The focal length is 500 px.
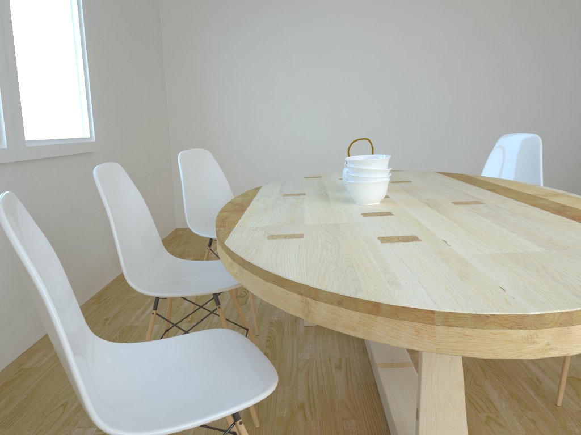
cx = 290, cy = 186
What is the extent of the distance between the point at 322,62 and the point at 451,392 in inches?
165

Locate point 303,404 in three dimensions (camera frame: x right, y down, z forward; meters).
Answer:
(0.05, 0.79, 1.81)

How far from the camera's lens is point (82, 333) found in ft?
3.81

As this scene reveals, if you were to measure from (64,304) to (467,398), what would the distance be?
1.41 metres

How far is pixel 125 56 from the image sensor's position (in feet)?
12.9

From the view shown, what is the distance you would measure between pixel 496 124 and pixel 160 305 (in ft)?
12.3

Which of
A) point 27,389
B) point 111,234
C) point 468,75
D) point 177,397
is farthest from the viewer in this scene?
point 468,75

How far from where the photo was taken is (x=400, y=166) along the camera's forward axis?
5104mm

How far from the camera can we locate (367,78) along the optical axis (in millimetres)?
5008

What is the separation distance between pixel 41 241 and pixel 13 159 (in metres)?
1.41

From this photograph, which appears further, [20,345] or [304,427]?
[20,345]

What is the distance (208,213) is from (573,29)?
4.22 metres

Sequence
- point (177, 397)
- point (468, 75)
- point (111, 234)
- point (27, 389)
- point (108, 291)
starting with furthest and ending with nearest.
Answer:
point (468, 75), point (111, 234), point (108, 291), point (27, 389), point (177, 397)

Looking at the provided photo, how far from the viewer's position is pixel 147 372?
115cm

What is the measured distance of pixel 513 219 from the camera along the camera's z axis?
4.30 ft

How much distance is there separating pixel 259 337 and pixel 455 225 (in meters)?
1.41

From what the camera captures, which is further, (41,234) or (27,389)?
(27,389)

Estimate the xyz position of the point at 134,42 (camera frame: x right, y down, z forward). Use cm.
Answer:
(-130, -119, 416)

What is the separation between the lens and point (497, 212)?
4.66 feet

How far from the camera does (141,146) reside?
13.9ft

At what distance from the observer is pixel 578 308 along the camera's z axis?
697 millimetres

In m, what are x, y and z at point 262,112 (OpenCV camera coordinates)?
(-0.28, -0.74, 5.07)

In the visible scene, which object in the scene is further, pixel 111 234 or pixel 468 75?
pixel 468 75
